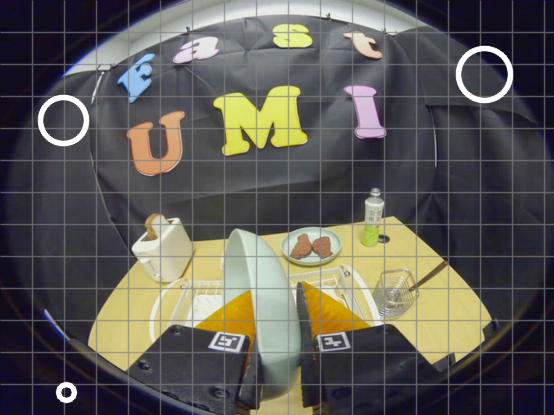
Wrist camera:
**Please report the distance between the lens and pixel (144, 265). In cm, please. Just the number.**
44.7

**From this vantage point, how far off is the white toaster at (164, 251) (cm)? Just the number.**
47.6

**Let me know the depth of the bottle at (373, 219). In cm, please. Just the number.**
50.5

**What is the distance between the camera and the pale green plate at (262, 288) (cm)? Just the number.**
9.4

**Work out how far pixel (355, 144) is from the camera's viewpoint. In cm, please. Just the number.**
70.1

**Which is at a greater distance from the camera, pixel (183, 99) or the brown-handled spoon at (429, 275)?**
pixel (183, 99)

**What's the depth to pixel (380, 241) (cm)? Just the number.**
56.3

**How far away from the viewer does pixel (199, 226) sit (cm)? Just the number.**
83.3

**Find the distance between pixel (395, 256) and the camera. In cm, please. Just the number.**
47.2

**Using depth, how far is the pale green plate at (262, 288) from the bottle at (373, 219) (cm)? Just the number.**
50.7

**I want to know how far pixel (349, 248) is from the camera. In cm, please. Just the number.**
56.8

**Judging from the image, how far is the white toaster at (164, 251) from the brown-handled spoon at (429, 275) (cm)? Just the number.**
66.7

